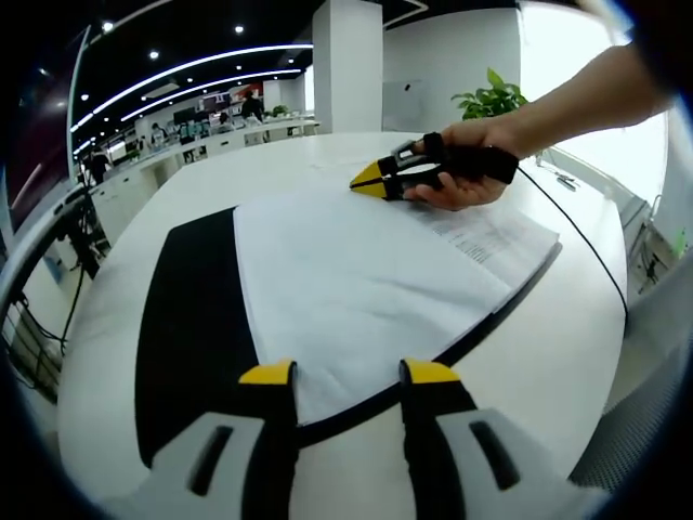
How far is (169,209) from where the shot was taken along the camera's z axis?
342 millimetres

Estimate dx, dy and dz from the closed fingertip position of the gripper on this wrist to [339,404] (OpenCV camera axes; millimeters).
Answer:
(-9, 18, -12)

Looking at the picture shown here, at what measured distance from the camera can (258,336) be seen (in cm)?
13.9

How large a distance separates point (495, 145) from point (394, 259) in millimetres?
163

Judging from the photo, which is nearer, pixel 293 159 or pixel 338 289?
pixel 338 289

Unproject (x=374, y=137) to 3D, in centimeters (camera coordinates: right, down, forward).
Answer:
(10.6, -52.1, 86.3)

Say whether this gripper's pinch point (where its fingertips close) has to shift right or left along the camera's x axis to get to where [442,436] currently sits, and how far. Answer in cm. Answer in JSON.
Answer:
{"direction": "right", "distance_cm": 2.5}

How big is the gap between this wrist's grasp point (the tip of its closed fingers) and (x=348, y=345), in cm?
2.0

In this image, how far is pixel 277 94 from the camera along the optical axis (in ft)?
16.515

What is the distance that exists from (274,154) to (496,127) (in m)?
0.619

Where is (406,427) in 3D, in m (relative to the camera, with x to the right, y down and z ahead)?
(0.029, 0.085, 0.091)

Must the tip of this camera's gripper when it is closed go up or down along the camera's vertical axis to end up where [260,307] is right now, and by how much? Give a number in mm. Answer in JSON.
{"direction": "up", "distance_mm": 23}

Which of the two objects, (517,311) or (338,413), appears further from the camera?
(517,311)

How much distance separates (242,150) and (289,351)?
3.070 feet

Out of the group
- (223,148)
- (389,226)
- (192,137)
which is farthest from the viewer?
(192,137)

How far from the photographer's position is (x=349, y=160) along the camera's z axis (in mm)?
501

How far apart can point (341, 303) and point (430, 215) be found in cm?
16.3

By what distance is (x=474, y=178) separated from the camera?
21.5 centimetres

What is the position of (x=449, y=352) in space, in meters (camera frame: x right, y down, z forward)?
(0.064, 0.059, 0.127)

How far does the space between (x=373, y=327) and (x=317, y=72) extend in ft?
10.873

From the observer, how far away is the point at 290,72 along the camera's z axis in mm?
4724

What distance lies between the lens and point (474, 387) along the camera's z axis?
0.352 ft

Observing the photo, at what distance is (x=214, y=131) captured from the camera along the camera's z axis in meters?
2.913

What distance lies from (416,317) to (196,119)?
18.689 ft

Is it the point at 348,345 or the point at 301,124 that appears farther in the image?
the point at 301,124

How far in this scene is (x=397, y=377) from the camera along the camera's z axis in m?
0.115

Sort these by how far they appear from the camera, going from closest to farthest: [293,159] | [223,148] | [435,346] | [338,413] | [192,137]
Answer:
[338,413]
[435,346]
[293,159]
[223,148]
[192,137]
